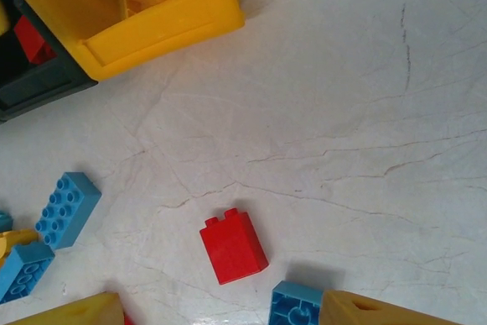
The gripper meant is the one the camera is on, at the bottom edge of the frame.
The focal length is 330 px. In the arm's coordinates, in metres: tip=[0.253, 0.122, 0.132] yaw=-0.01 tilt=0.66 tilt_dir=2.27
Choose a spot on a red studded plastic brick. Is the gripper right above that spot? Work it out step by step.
Red studded plastic brick: at (233, 246)
Going straight down, the gripper lands at: (309, 246)
Gap right in the image ≈ -0.044 m
Gap up in the image ≈ -0.001 m
Image right, in the arm's axes = (cos(yaw), sin(yaw)) = (cos(-0.01), sin(-0.01)) = (1.000, -0.010)
Image up, in the arm's axes = (-sin(yaw), cos(yaw)) = (0.010, 1.000)
Move = gap right · image right + gap up · image up = -0.044 · (1.000, -0.010) + (-0.001) · (0.010, 1.000) = (-0.044, -0.001) m
Target = tip + move = (0.253, 0.122) + (-0.044, -0.001) = (0.209, 0.121) m
Distance to move = √((-0.044)² + (-0.001)²) = 0.044 m
Lined up (within 0.02 m)? 0.044 ≥ 0.02, so no
